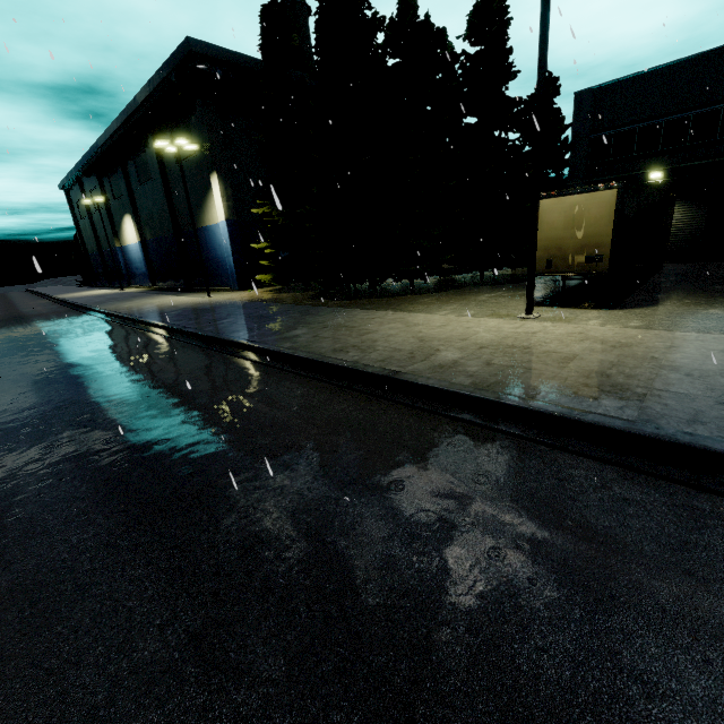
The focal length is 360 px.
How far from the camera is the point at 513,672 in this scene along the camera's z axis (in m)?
2.29

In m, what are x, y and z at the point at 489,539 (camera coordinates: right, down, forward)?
(1.16, 1.62, 3.31)

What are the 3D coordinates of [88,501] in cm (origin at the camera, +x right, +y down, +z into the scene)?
(-331, 169, 438)

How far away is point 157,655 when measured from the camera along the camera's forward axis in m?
2.58

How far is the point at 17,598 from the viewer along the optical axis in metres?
3.15

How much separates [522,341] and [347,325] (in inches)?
211

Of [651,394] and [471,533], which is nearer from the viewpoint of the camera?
[471,533]

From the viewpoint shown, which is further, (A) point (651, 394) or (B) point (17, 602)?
(A) point (651, 394)

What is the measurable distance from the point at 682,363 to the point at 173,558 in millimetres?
7929

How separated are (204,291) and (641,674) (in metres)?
34.4

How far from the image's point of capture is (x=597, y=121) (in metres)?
21.5

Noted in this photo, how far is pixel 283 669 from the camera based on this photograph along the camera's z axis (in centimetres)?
243

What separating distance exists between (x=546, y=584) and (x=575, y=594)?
0.63ft

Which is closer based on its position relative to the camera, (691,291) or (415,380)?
(415,380)

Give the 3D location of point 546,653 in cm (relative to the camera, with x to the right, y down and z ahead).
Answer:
(121, 191, 238)

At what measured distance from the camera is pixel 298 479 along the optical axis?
4441 mm

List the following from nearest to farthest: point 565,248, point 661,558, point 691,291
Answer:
point 661,558 → point 565,248 → point 691,291

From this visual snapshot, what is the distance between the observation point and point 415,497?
3.94 meters

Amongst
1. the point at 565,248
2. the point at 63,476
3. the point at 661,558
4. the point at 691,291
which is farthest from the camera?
the point at 691,291

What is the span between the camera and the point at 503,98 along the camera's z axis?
698 inches

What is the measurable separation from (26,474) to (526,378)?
304 inches

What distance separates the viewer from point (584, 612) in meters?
2.61

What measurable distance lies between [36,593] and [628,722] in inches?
177
